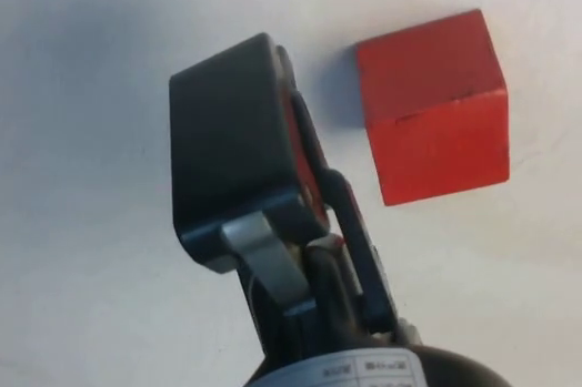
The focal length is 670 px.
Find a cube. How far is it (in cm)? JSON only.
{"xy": [432, 109], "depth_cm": 24.7}
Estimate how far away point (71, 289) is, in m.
0.429
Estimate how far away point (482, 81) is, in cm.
24.5
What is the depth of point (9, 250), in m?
0.396
